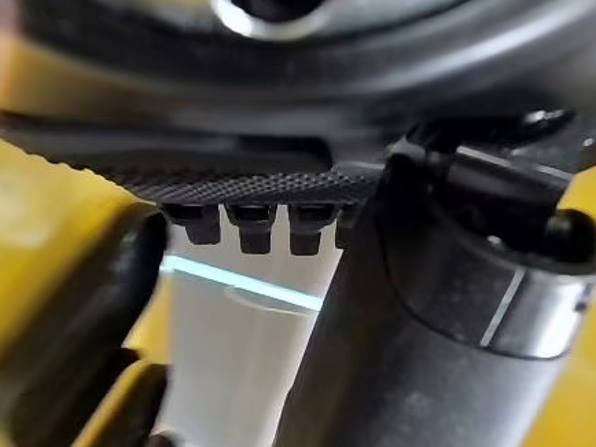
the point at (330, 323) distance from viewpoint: 7 cm.
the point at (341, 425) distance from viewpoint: 7 cm.
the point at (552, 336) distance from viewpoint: 6 cm.
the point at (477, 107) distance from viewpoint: 6 cm.
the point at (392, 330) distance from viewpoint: 6 cm.
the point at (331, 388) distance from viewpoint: 7 cm.
